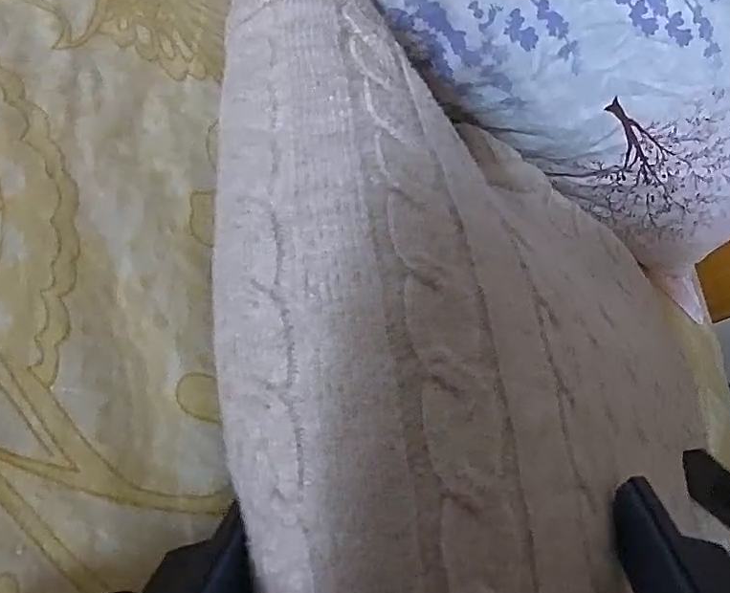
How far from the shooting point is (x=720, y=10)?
0.190 metres

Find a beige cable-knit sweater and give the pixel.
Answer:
(435,409)

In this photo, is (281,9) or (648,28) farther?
(648,28)

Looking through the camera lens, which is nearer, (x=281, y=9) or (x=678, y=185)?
(x=281, y=9)

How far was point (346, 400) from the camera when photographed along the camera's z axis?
0.095 meters

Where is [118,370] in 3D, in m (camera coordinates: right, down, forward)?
(-0.049, 0.013, 0.108)

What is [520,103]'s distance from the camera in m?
0.211

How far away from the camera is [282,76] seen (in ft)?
0.412

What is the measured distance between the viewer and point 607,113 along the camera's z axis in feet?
0.728

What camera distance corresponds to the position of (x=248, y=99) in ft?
0.418

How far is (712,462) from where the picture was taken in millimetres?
193

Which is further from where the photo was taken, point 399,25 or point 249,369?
point 399,25

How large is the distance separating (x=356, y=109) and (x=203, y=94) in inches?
1.98

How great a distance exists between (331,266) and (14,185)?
0.069 m

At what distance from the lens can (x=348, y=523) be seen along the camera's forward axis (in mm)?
87

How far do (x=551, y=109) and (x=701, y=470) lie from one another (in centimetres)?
15.3

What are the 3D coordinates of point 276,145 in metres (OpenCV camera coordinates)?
(-0.018, -0.031, 0.118)

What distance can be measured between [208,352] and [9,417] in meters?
0.046
